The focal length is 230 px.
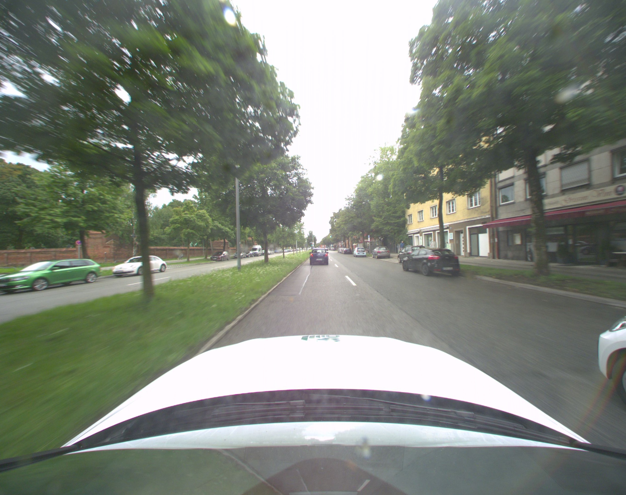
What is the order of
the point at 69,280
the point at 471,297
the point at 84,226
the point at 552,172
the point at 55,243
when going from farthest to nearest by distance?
the point at 55,243, the point at 84,226, the point at 552,172, the point at 69,280, the point at 471,297

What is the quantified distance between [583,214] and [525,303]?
33.5 ft

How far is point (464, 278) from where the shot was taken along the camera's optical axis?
10.6 m

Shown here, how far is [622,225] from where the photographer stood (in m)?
11.3

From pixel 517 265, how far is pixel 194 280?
1669 centimetres

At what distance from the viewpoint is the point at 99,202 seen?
16.6m

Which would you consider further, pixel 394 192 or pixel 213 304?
pixel 394 192

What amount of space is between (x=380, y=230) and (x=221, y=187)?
34248 millimetres

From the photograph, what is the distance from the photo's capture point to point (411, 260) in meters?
13.7

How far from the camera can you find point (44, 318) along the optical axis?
15.3 feet

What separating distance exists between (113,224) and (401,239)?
113 ft

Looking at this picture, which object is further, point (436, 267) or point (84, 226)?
point (84, 226)

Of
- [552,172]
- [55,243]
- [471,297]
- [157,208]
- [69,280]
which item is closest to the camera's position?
[471,297]

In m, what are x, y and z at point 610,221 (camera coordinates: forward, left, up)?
(11.60, -14.52, 1.19)

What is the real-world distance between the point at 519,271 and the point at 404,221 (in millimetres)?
26901

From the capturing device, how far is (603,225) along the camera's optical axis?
11.7 m

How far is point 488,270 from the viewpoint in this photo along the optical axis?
11396 mm

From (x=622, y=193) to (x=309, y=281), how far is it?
15067 mm

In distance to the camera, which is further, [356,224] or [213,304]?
[356,224]

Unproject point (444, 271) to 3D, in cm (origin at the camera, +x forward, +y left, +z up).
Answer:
(1185, -642, -124)

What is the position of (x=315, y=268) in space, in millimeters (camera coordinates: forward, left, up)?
(16478, 138, -1584)

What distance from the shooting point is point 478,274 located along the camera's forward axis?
11203 mm

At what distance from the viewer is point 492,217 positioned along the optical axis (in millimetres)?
18837
